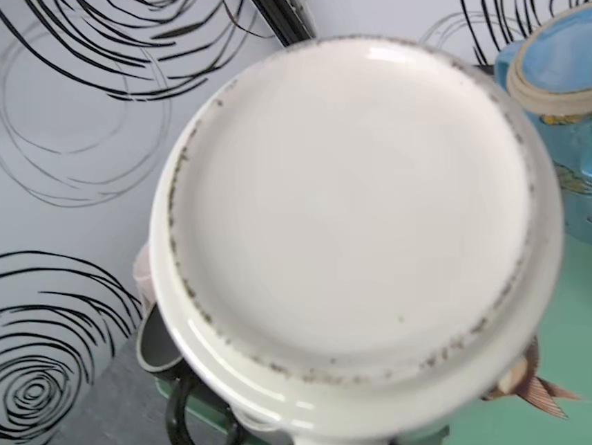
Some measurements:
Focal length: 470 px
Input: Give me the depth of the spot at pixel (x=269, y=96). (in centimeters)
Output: 9.3 cm.
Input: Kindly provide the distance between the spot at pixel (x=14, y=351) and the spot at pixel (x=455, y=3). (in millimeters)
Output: 616 mm.
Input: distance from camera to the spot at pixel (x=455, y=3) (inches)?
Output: 18.5 in.
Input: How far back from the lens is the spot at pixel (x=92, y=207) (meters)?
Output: 0.585 m.
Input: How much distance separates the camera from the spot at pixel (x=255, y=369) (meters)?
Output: 0.074 m.
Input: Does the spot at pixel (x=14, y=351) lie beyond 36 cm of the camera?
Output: Yes.
